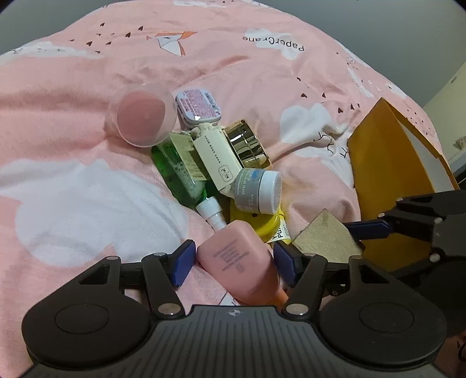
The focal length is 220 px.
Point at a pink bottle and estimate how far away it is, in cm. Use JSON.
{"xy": [235, 256], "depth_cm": 13.0}
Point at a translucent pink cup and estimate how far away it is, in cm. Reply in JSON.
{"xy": [141, 112], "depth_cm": 17.9}
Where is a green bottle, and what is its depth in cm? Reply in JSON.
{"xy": [190, 192], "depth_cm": 19.4}
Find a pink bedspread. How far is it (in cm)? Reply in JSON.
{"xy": [81, 196], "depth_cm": 11.6}
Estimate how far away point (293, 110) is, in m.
0.29
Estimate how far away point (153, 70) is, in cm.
25.6
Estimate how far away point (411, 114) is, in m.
0.78
